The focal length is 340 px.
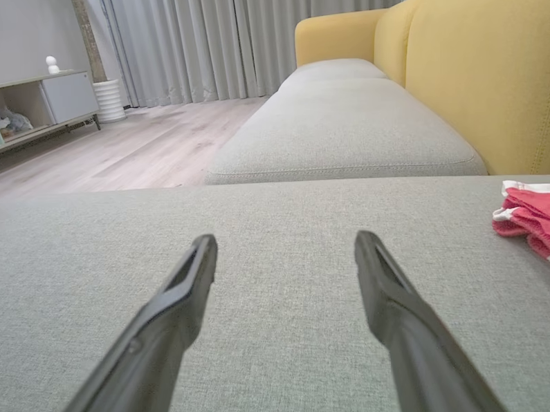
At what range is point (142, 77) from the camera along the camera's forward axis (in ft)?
12.889

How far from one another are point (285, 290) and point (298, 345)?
0.051 meters

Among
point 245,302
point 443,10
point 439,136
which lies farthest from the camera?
point 443,10

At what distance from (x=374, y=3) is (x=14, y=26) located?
3.112 metres

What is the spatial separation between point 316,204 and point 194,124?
8.565ft

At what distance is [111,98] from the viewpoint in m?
3.281

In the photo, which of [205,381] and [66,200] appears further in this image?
[66,200]

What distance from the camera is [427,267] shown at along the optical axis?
26.8 cm

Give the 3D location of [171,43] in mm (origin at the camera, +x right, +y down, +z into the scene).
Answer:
(-1119, -1757, 3739)

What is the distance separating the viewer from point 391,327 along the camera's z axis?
79mm

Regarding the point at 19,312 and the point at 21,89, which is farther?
the point at 21,89

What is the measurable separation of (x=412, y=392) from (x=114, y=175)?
6.577 ft

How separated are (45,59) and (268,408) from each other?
361.2 centimetres

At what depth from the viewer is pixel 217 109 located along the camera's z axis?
11.111 ft

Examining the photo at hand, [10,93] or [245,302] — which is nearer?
[245,302]

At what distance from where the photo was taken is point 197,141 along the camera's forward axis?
2332 mm

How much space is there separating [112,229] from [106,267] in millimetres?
82

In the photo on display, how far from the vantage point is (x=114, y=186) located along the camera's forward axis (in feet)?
5.589

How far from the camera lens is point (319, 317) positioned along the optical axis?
0.235 meters

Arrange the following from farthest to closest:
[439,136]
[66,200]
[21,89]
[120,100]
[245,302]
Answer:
1. [120,100]
2. [21,89]
3. [439,136]
4. [66,200]
5. [245,302]

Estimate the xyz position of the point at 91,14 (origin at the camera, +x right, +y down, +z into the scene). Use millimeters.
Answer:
(-1866, -1955, 3509)

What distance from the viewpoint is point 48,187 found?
180.0 cm

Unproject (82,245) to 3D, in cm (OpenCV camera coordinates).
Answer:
(-20.7, 4.3, 36.7)
